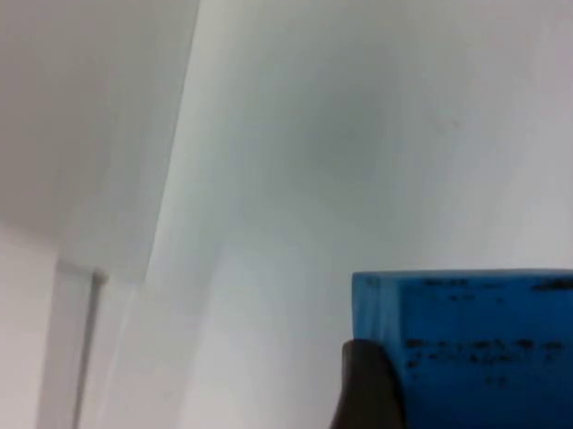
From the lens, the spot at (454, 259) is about 0.342 metres away.
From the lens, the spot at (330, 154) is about 0.351 metres away.
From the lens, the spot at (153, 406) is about 0.317 metres away.
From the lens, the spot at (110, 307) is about 0.326 metres away.
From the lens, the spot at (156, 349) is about 0.323 metres away.
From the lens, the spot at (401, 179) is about 0.350 metres away.
